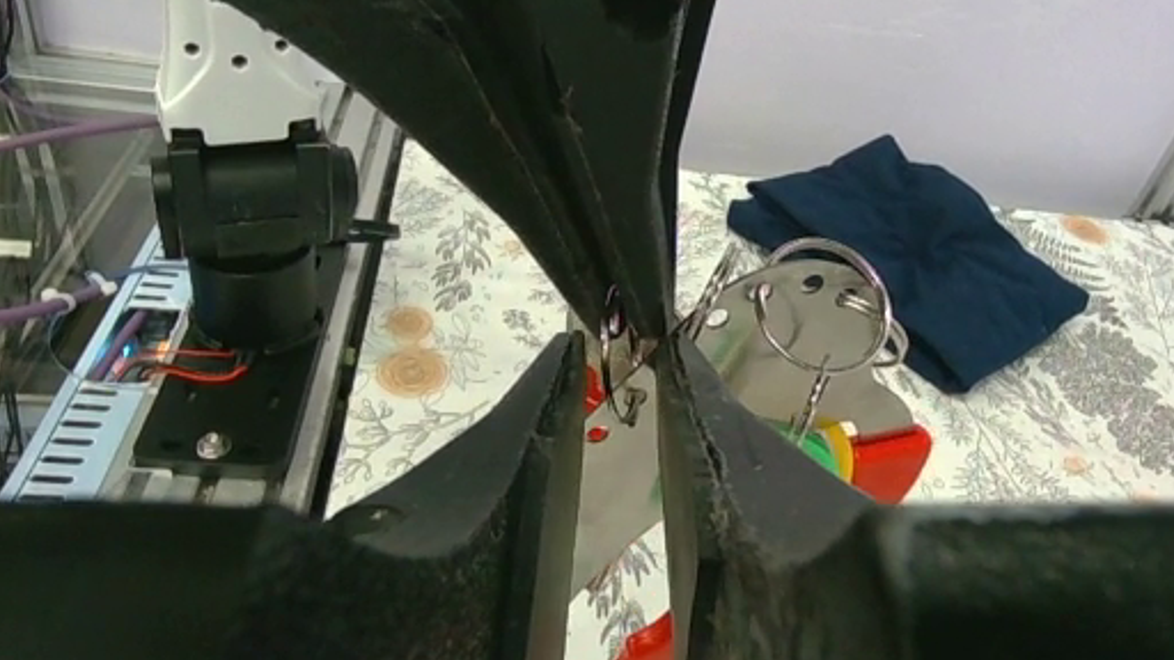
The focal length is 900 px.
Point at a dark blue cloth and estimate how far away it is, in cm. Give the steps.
Pixel: (977, 299)
Edge pixels: (804, 171), (1030, 347)
Size in the image = √((1030 - 804)² + (347 - 171)²) = 286 px
Actual size ≈ 20.9 cm
Depth = focal length × actual size / size in the image = 900 × 20.9 / 286 = 65.8 cm
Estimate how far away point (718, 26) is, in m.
0.738
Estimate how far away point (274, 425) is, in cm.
44.6
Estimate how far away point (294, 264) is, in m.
0.455
